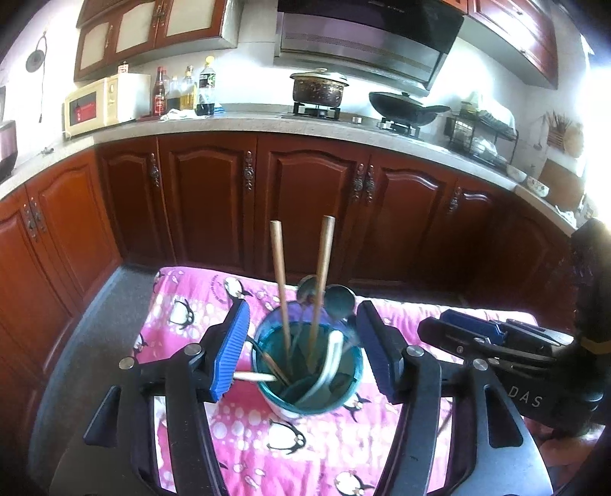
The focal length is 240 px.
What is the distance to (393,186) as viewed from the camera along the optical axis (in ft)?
2.685

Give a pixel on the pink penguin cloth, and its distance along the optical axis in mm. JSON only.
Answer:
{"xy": [244, 424], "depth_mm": 242}

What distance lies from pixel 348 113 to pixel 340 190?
0.619 metres

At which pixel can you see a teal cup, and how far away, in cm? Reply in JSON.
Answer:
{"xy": [307, 382], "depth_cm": 23.2}

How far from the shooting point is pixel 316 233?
0.950 meters

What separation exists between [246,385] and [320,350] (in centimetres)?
13.2

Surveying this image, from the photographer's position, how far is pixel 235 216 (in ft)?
2.964

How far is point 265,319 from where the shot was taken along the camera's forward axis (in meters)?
0.237

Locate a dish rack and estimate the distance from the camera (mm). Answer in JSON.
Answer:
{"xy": [481, 137], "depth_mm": 928}

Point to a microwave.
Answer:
(96, 105)

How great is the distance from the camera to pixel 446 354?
0.345 meters

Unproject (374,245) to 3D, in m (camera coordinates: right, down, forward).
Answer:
(0.312, -0.017, 0.974)

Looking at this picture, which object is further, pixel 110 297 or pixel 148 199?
pixel 110 297

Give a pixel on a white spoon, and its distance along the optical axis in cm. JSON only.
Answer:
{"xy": [330, 363], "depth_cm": 21.8}

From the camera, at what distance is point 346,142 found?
28.83 inches

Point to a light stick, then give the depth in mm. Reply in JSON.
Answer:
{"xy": [254, 377], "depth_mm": 176}

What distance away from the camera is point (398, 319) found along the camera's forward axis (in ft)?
1.208

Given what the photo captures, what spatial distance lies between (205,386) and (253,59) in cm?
141.4

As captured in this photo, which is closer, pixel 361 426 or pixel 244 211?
pixel 361 426

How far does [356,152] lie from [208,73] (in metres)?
0.702

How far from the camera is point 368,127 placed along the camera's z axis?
79.0cm

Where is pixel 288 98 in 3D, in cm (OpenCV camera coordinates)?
(-7.3, -82.6, 109.3)

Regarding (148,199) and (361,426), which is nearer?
(361,426)
